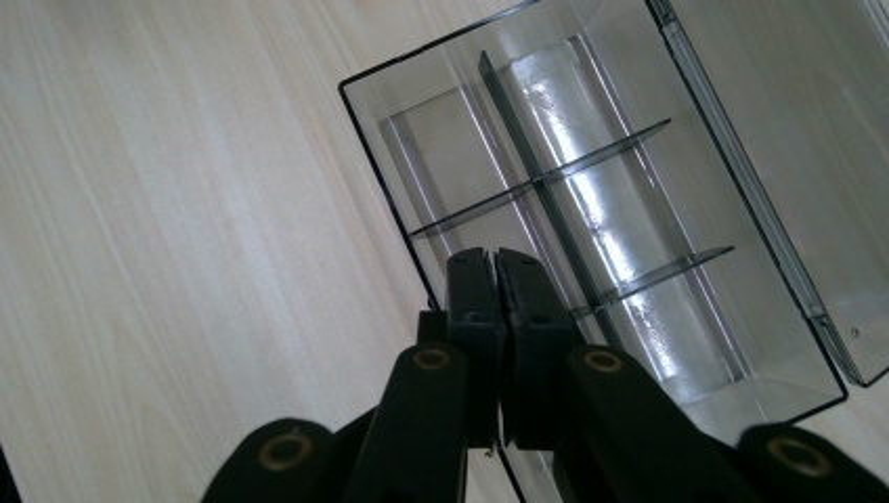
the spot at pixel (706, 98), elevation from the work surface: 3.9 cm
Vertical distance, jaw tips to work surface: 10.0 cm
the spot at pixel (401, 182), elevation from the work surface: 0.0 cm
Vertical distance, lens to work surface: 21.3 cm
